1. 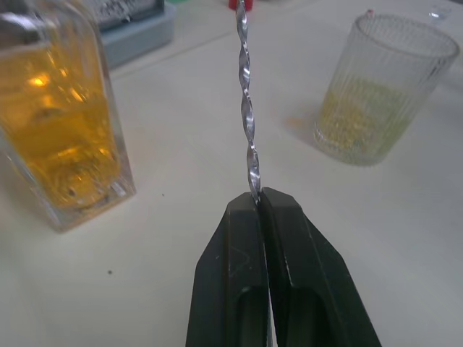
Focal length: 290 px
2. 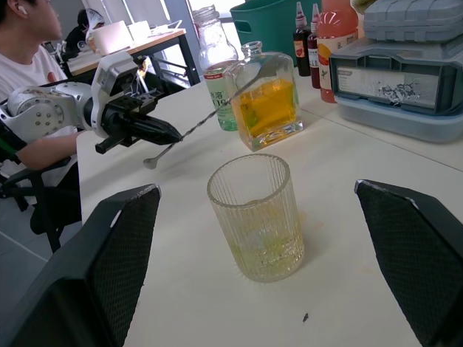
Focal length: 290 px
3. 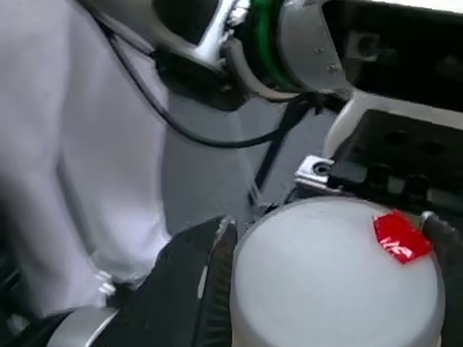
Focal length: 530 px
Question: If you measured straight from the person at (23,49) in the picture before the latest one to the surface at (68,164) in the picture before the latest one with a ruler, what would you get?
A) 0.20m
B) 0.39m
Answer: B)

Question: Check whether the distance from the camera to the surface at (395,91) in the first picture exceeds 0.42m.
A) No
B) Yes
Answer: A)

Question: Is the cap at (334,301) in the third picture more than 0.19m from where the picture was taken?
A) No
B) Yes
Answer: A)

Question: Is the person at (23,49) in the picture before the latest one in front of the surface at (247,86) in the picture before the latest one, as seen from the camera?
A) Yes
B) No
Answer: B)

